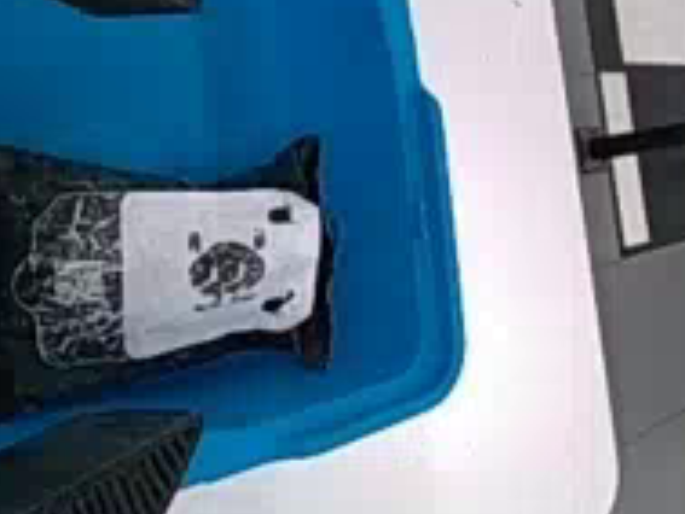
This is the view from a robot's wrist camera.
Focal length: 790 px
Length of the straight line joining the surface at (683, 103) and the white label seen at (222, 269)?

Estimated: 192.0 centimetres.

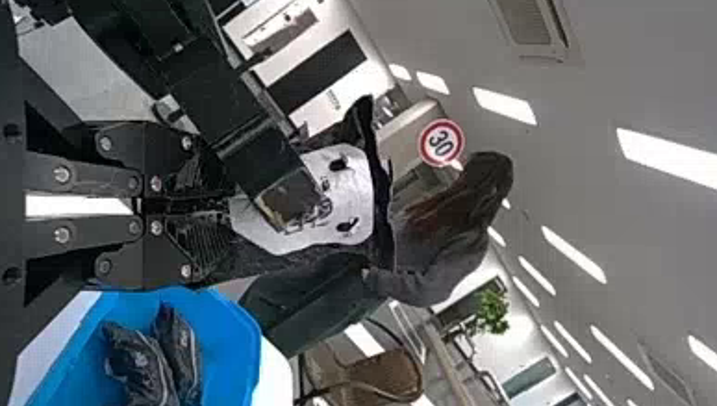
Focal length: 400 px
Length of the straight line joining the surface at (697, 336) and the packet seen at (143, 366)?

Estimated: 489.7 centimetres.

